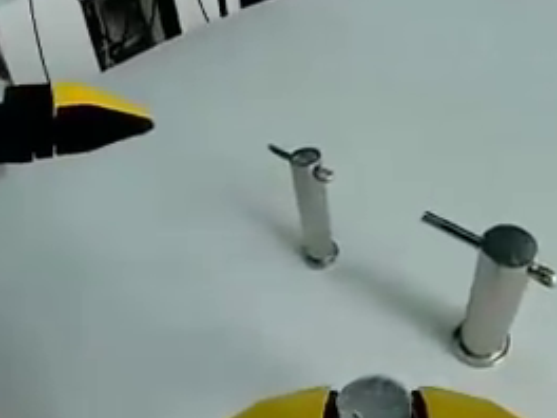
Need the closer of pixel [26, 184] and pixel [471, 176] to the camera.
pixel [471, 176]
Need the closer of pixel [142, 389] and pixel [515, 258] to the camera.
pixel [515, 258]
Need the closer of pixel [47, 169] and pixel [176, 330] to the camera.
pixel [176, 330]
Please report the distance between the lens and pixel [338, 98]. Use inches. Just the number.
13.5
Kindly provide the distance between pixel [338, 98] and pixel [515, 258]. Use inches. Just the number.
9.6
